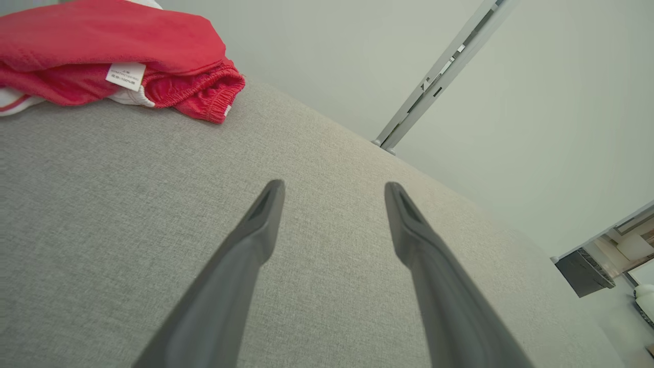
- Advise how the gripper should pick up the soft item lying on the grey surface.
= Pinch a raised fold of the fabric between the fingers and lift it slowly.
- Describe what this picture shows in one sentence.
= A gripper's two grey fingers reach over a grey fabric-like surface, with a crumpled red and white garment at the upper left and a pale wall or panel behind.
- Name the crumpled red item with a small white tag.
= A piece of clothing
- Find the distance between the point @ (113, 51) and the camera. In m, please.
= 0.208
